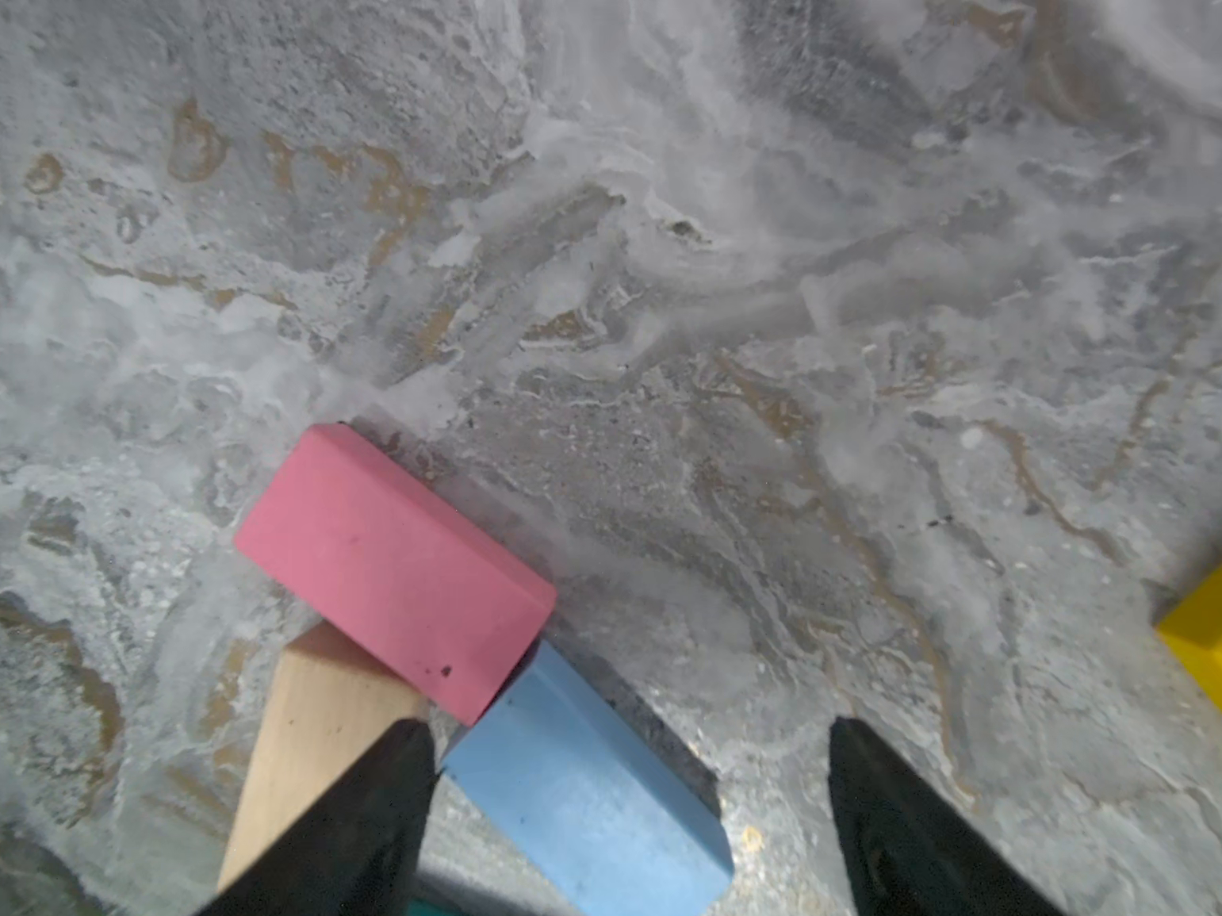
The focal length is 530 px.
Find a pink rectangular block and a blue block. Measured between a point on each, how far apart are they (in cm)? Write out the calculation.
Pink rectangular block: at (354, 537), depth ≈ 10.9 cm
Blue block: at (550, 764), depth ≈ 11.2 cm
Difference in the image plane ≈ 6.0 cm
Depth difference = 11.2 - 10.9 = 0.3 cm
Total distance = √(difference in the image plane² + depth difference²) = √(6.0² + 0.3²) = 6.0 cm
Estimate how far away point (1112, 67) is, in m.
0.120
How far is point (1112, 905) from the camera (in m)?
0.129
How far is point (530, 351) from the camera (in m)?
0.122
